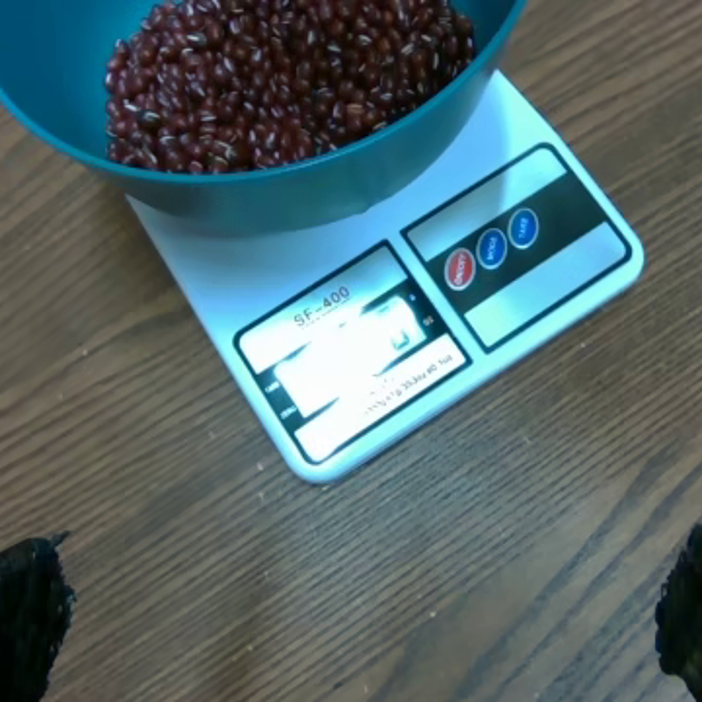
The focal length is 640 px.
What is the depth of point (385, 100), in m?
0.217
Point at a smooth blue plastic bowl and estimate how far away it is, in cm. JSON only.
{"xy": [43, 39], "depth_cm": 20.7}
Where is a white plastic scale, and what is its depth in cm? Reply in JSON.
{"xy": [363, 330], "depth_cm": 22.9}
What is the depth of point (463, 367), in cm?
22.4
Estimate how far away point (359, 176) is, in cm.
16.8
